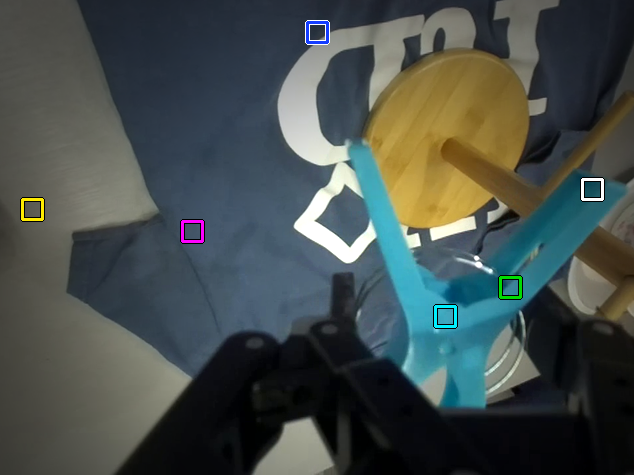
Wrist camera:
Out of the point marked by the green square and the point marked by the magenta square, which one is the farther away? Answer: the point marked by the magenta square
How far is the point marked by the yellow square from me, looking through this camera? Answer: 14.3 inches
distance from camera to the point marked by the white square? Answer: 5.9 inches
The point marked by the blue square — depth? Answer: 13.5 inches
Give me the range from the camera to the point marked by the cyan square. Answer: 6.0 inches
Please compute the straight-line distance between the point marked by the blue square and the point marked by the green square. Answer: 10.2 inches
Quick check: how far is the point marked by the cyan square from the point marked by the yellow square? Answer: 12.9 inches
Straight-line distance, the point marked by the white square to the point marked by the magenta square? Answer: 12.3 inches
